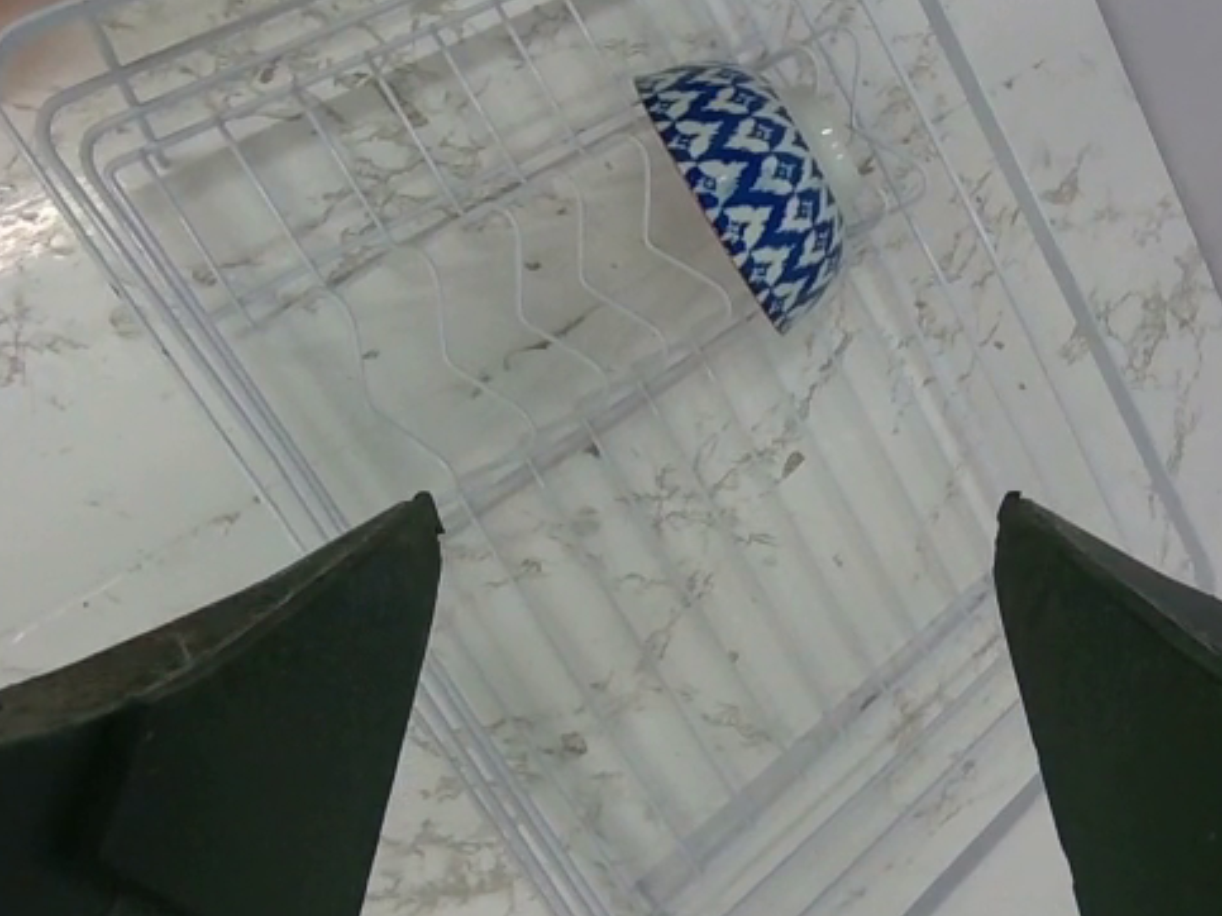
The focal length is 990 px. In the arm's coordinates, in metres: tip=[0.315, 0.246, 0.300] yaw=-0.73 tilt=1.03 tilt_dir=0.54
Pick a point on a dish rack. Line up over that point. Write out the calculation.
Dish rack: at (352, 150)
Spot straight below the gripper: (418, 503)
Gap right in the image ≈ -0.029 m
Gap up in the image ≈ 0.143 m
Image right, in the arm's axes = (cos(yaw), sin(yaw)) = (cos(-0.73), sin(-0.73)) = (0.745, -0.667)
Image up, in the arm's axes = (-sin(yaw), cos(yaw)) = (0.667, 0.745)
Move = gap right × image right + gap up × image up = -0.029 × (0.745, -0.667) + 0.143 × (0.667, 0.745) = (0.074, 0.126) m
Target = tip + move = (0.315, 0.246) + (0.074, 0.126) = (0.389, 0.372) m
Length of the move = √(0.074² + 0.126²) = 0.146 m
Lined up before the move (within 0.02 m)? 0.146 ≥ 0.02, so no
